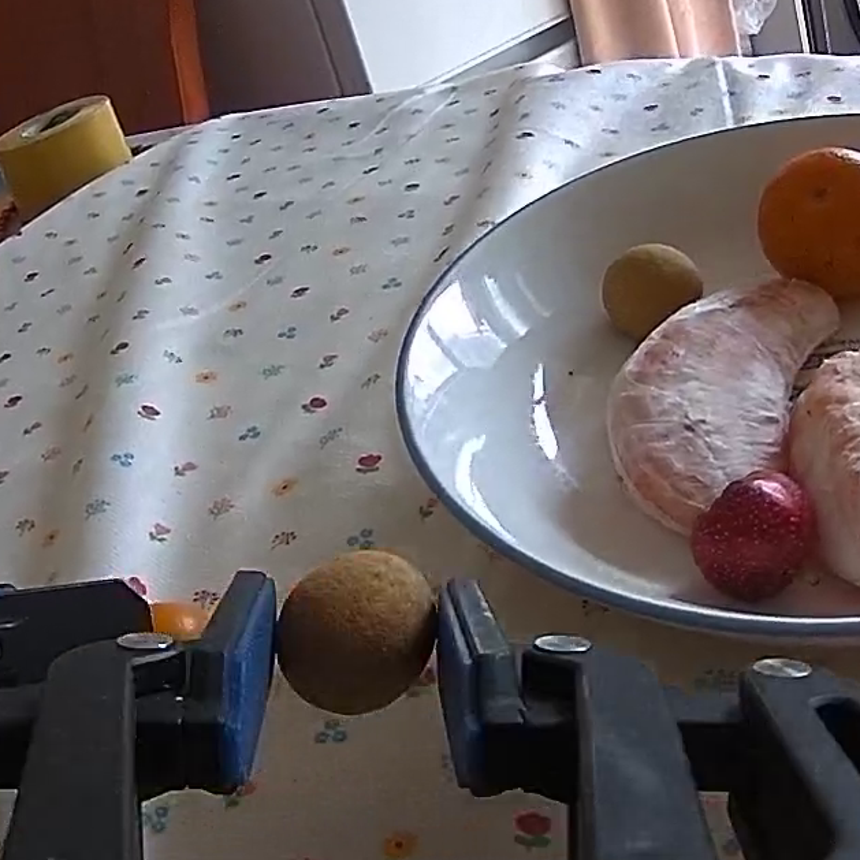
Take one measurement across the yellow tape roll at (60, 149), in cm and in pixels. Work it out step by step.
Real span ≈ 7.8 cm
Edges: (4, 181), (119, 123)
Span in the image = √((119 − 4)² + (181 − 123)²) = 129 px
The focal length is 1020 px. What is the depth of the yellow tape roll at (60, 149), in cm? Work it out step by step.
Depth = focal length × real span / span in the image = 1020 × 7.8 / 129 = 61.7 cm
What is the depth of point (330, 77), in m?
1.082
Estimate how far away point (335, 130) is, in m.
0.553
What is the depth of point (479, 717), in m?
0.093
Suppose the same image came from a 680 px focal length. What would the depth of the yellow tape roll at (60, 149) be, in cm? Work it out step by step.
Depth = focal length × real span / span in the image = 680 × 7.8 / 129 = 41.1 cm
